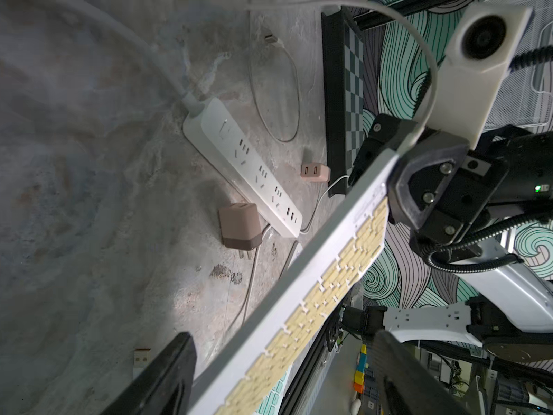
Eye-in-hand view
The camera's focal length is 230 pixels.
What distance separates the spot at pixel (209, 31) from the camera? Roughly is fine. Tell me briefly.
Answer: From the lens, the spot at pixel (209, 31) is about 10 in away.
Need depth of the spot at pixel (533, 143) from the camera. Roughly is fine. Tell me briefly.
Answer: The spot at pixel (533, 143) appears at a camera distance of 8 in.
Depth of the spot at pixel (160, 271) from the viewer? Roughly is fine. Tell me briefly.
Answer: From where the picture was taken, the spot at pixel (160, 271) is about 8 in away.
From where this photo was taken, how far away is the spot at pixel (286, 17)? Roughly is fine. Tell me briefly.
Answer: From the viewpoint of this photo, the spot at pixel (286, 17) is 14 in away.
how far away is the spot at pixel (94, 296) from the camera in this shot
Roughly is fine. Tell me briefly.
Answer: Along the camera's viewing axis, the spot at pixel (94, 296) is 7 in out.
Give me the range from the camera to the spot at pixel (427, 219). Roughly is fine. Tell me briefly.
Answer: The range from the camera to the spot at pixel (427, 219) is 7 in.
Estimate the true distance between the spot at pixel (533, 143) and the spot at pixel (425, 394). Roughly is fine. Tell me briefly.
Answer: Going straight from the spot at pixel (533, 143) to the spot at pixel (425, 394) covers 10 in.
